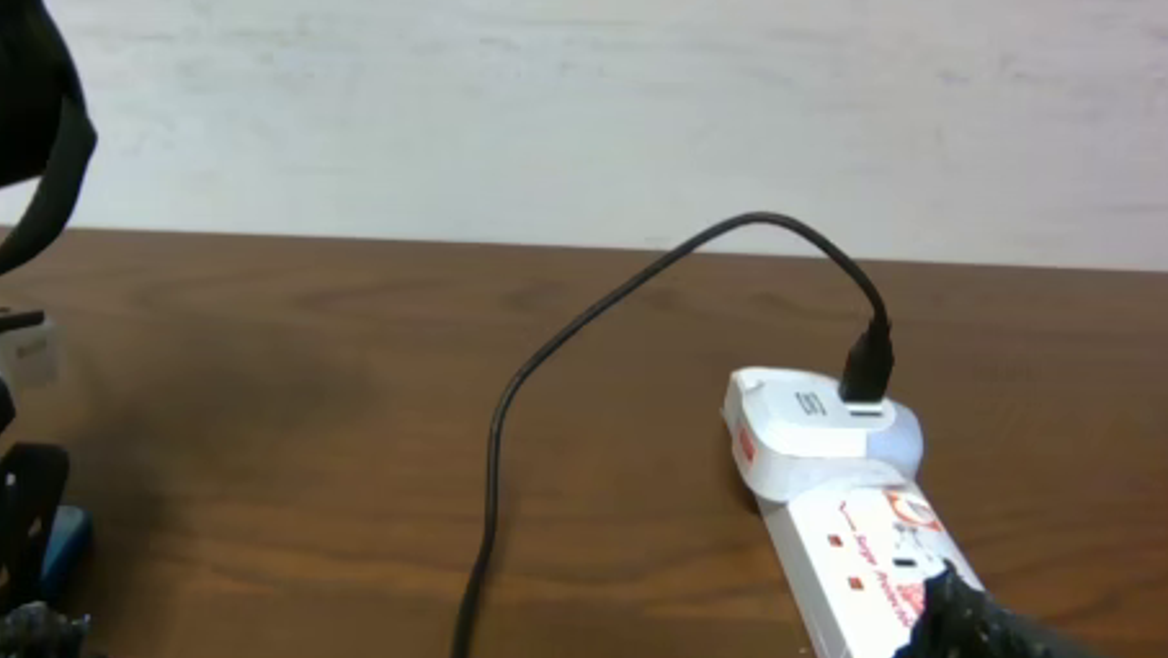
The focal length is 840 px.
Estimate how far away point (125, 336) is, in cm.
49.2
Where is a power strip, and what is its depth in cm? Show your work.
Position in the image: (826, 452)
Edge pixels: (792, 586), (943, 524)
Size in the image = sqrt((943 - 792)^2 + (586 - 524)^2) = 163 px
Actual size ≈ 6.1 cm
Distance from the camera = focal length * actual size / size in the image = 840 * 6.1 / 163 = 31.4 cm
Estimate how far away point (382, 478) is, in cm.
38.1
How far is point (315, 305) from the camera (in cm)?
52.7
